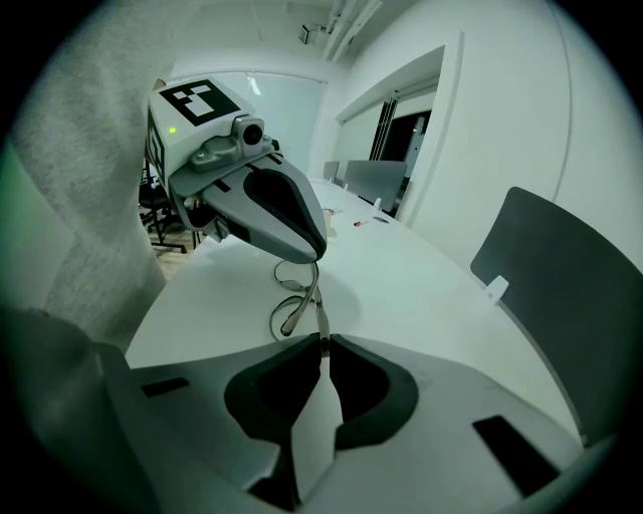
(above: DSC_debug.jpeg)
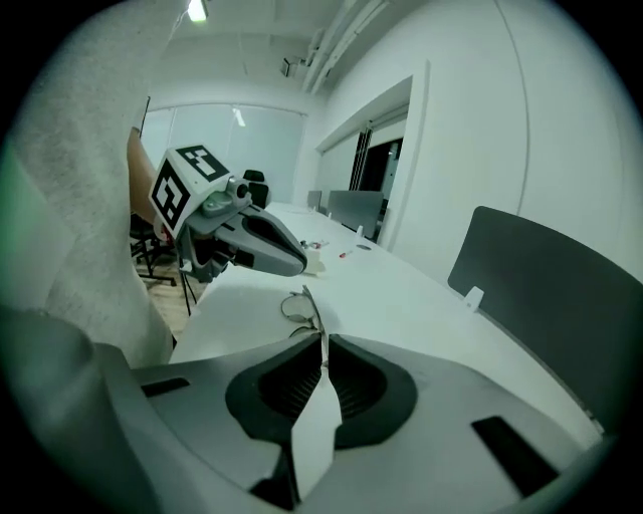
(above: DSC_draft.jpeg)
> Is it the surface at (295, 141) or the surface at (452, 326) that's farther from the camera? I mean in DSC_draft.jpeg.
the surface at (295, 141)
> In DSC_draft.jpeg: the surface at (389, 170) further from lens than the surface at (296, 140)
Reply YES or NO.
NO
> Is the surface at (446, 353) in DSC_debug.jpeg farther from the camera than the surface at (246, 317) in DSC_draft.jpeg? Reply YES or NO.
NO
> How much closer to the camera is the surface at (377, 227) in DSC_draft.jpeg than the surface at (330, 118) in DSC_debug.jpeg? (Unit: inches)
45.9 inches
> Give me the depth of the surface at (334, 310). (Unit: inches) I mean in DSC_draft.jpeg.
about 9.6 inches
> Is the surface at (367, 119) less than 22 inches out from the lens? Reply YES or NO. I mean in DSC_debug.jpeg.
NO
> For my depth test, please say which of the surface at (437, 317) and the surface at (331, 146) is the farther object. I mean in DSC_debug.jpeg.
the surface at (331, 146)
